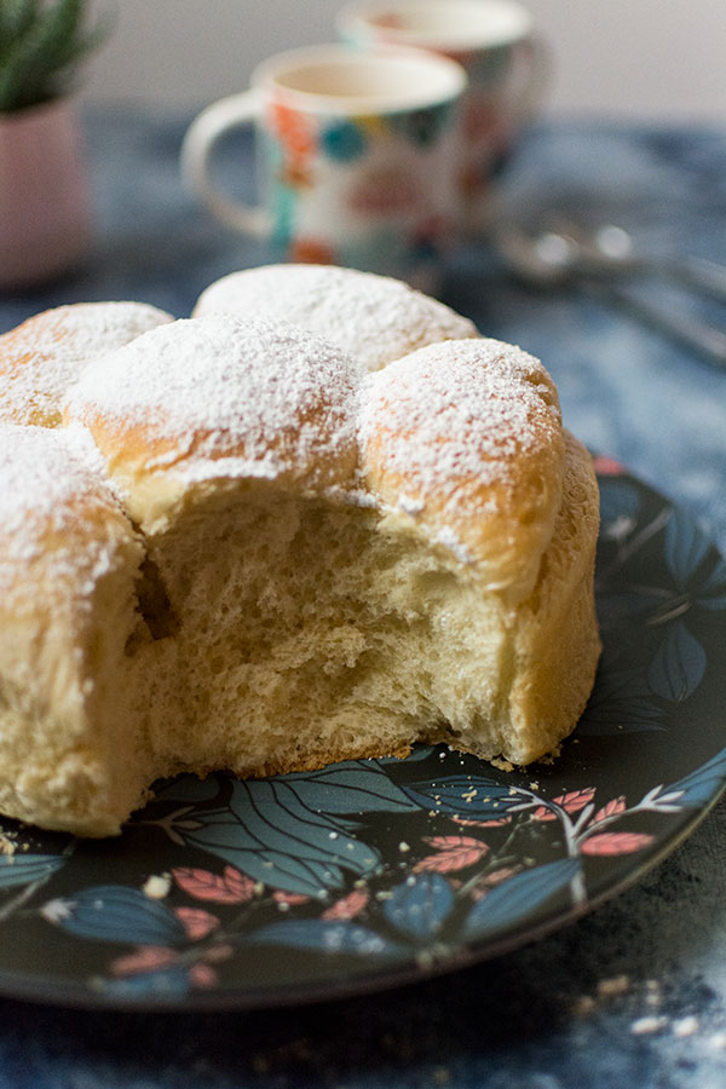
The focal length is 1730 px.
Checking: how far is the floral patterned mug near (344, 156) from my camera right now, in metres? 0.688m
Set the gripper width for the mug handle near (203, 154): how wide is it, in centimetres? 3.8cm
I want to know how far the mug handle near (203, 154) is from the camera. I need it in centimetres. 74.3cm
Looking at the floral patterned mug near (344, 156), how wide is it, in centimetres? 11.1cm
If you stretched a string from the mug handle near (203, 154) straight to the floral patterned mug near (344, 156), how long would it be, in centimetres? 8.3cm
